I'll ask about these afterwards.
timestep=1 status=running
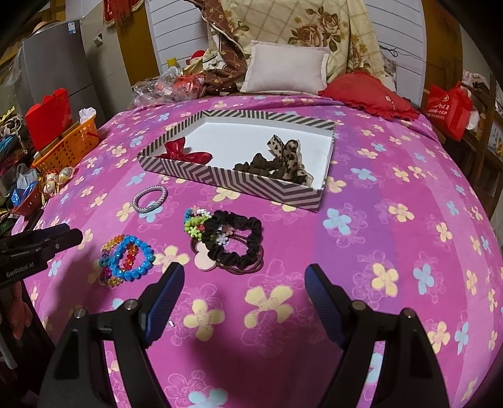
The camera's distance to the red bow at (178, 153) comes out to 321 mm.
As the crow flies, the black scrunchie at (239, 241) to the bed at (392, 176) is 284 mm.
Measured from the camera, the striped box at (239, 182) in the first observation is 242 mm away.
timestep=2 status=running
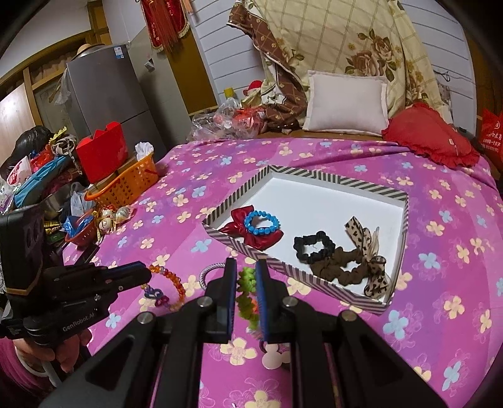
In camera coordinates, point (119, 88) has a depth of 1004 mm.
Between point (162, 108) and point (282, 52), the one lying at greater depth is point (162, 108).
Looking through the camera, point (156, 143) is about 1405 mm away.
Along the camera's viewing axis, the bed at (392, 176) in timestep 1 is 253 mm out.
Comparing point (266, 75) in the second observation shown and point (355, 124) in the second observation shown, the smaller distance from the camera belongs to point (355, 124) in the second observation shown.
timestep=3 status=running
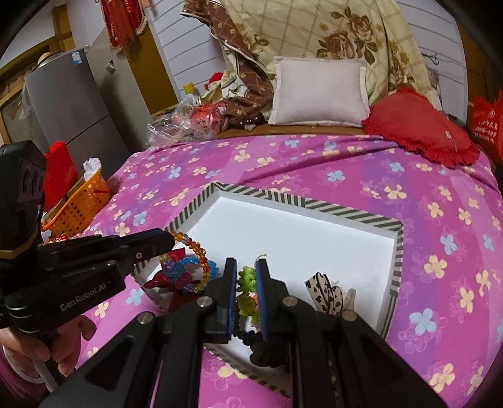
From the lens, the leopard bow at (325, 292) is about 168 mm away.
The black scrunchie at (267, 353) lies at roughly 148 mm from the camera.
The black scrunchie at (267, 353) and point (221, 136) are 796 mm apart.
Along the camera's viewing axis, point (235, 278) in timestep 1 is 179 mm out.
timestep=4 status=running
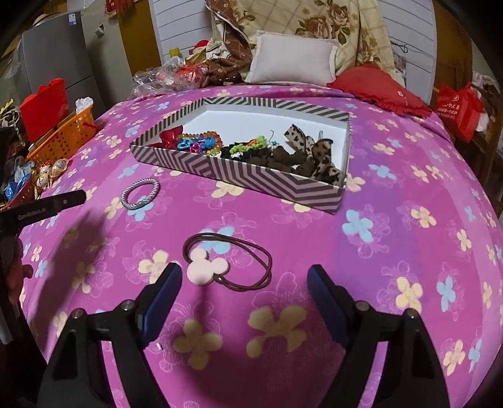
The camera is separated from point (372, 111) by 381 mm.
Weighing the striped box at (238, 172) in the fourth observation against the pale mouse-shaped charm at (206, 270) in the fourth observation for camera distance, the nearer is the pale mouse-shaped charm.
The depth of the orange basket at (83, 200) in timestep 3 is 485 mm.
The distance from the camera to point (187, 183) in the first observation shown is 289 mm.
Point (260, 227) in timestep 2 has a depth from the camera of 349 mm.
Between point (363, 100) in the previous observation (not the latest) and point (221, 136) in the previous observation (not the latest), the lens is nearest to point (363, 100) in the previous observation (not the latest).
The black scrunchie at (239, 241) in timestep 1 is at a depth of 208 mm.
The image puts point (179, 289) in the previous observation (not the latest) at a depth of 225 mm.
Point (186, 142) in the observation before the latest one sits 755 mm from the camera.
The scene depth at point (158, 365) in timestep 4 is 104 mm.
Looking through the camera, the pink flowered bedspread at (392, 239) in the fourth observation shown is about 152 mm away.
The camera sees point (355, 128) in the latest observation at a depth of 307 mm.
